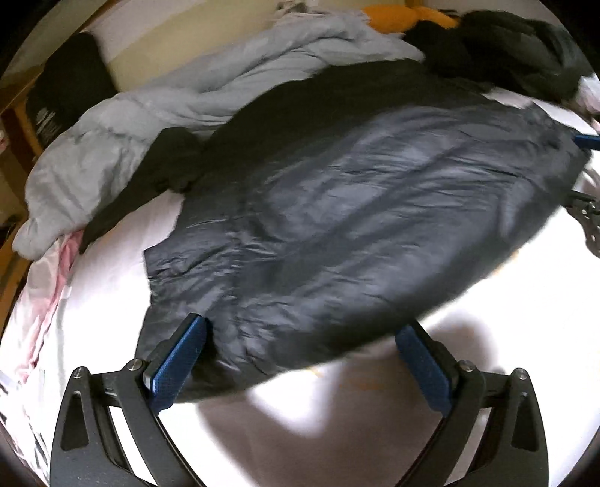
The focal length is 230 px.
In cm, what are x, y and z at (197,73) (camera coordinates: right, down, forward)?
(-28.4, -49.8, 45.8)

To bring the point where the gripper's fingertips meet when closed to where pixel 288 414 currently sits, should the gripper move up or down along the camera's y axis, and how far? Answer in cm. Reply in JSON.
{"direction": "down", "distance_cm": 4.8}

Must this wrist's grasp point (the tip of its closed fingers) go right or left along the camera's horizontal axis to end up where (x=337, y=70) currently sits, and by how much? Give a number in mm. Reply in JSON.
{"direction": "right", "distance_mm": 76}

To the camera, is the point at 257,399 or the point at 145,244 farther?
the point at 145,244

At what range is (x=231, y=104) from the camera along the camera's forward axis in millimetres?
426

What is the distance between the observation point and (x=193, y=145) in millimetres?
322

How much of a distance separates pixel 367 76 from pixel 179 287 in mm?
443

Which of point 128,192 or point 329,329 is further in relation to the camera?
point 128,192

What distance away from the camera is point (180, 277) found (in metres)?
0.130

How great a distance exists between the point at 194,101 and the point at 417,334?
1.836ft

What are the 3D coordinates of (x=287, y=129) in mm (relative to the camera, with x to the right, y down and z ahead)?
(-14, -162, 277)

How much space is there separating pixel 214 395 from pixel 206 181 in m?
0.243

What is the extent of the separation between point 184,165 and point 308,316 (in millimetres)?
338

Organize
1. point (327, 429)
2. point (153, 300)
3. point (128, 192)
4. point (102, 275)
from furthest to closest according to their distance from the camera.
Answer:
point (128, 192) > point (102, 275) > point (153, 300) > point (327, 429)

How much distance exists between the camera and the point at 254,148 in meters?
0.274

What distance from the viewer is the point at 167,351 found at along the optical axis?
0.075 meters

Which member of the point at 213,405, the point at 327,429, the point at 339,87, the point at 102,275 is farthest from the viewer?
the point at 339,87

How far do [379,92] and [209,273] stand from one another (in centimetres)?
35.5

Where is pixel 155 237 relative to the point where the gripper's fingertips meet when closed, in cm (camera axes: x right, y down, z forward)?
(-18.4, -5.3, 12.6)

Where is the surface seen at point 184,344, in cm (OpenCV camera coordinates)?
(-4.9, 4.0, 8.4)

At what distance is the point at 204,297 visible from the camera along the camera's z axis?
0.118m

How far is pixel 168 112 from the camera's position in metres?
0.397

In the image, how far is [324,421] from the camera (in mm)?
89

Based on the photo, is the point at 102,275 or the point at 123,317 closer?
the point at 123,317

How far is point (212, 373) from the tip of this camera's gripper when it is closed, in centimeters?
6.0

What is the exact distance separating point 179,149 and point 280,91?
200 mm

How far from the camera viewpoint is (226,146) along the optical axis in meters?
0.314
